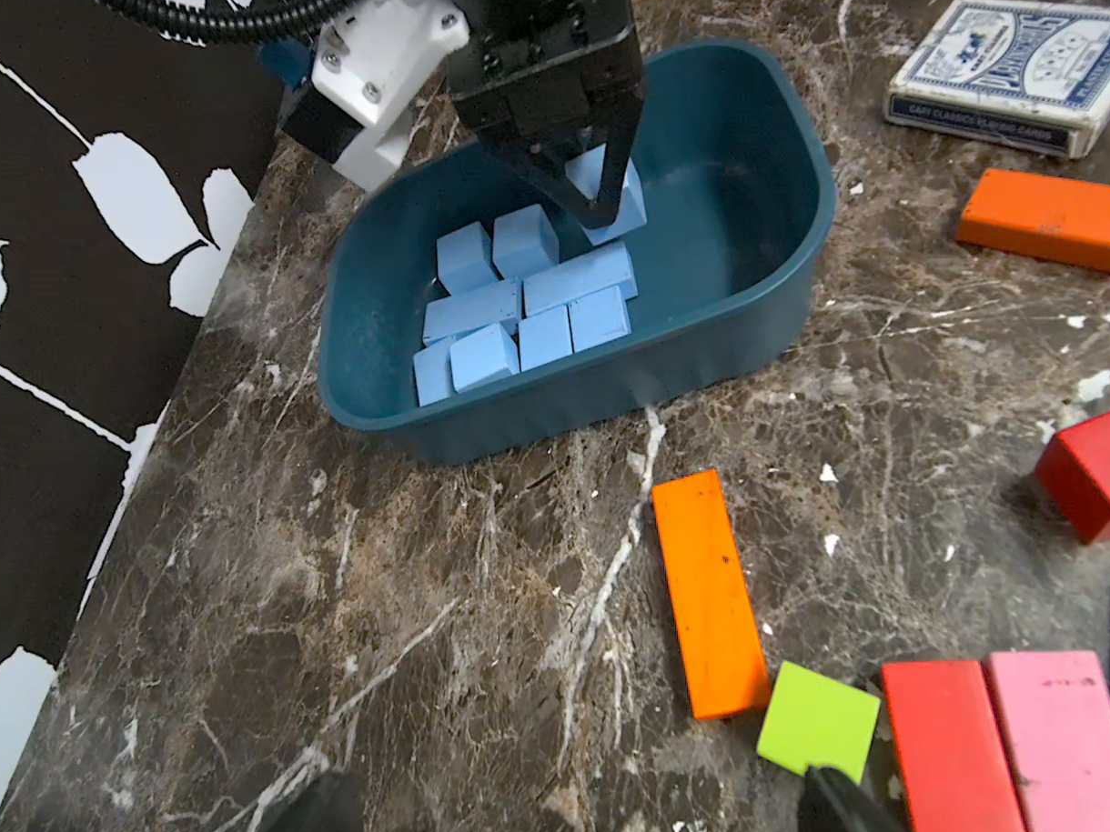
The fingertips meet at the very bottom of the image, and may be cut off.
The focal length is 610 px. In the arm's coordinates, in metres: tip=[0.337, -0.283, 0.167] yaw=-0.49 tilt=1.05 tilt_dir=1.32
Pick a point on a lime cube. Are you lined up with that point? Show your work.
Lime cube: pixel (814, 724)
Spot straight below the gripper: (735, 813)
Gap right in the picture ≈ 0.033 m
Gap up in the picture ≈ 0.022 m
Picture right, in the arm's axes = (cos(yaw), sin(yaw)) = (cos(-0.49), sin(-0.49)) = (0.882, -0.471)
Picture up, in the arm's axes = (-sin(yaw), cos(yaw)) = (0.471, 0.882)
Move = gap right × picture right + gap up × picture up = 0.033 × (0.882, -0.471) + 0.022 × (0.471, 0.882) = (0.039, 0.004) m
Goal = tip + move = (0.337, -0.283) + (0.039, 0.004) = (0.376, -0.279) m
Length of the move = √(0.039² + 0.004²) = 0.039 m
Lined up (within 0.02 m)? 0.039 ≥ 0.02, so no
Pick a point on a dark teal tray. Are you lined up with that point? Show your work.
Dark teal tray: pixel (560, 418)
Spot straight below the gripper: (735, 813)
Gap right in the picture ≈ -0.055 m
Gap up in the picture ≈ 0.151 m
Picture right, in the arm's axes = (cos(yaw), sin(yaw)) = (cos(-0.49), sin(-0.49)) = (0.882, -0.471)
Picture up, in the arm's axes = (-sin(yaw), cos(yaw)) = (0.471, 0.882)
Move = gap right × picture right + gap up × picture up = -0.055 × (0.882, -0.471) + 0.151 × (0.471, 0.882) = (0.023, 0.159) m
Goal = tip + move = (0.337, -0.283) + (0.023, 0.159) = (0.360, -0.124) m
Length of the move = √(0.023² + 0.159²) = 0.161 m
Lined up (within 0.02 m)? 0.161 ≥ 0.02, so no
